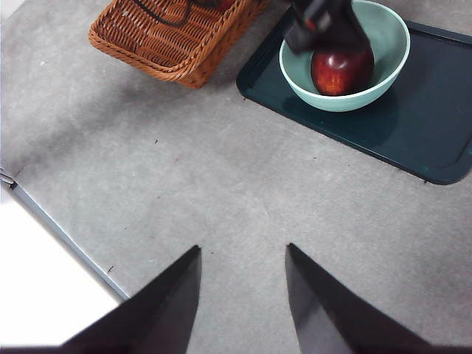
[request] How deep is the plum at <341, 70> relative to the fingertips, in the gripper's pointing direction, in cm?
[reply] About 22.6 cm.
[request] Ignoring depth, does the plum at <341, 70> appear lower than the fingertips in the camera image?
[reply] No.
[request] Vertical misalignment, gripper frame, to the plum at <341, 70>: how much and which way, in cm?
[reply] Up: 5.1 cm.
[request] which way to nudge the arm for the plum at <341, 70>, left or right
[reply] Right.
